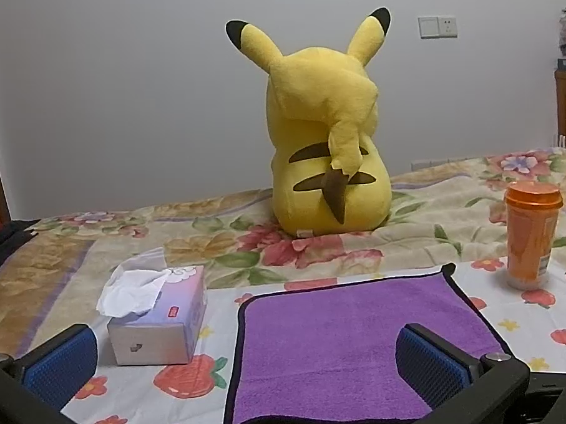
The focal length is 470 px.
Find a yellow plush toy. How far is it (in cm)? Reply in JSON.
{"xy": [330, 176], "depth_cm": 81.2}
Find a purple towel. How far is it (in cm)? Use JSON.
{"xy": [316, 353], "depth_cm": 48.5}
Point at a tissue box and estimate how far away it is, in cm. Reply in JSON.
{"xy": [156, 336], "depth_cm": 49.4}
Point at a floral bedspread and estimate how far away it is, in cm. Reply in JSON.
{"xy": [448, 212], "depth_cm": 89.0}
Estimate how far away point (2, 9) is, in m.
1.669
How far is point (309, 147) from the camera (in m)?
0.862
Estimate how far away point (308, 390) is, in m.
0.429
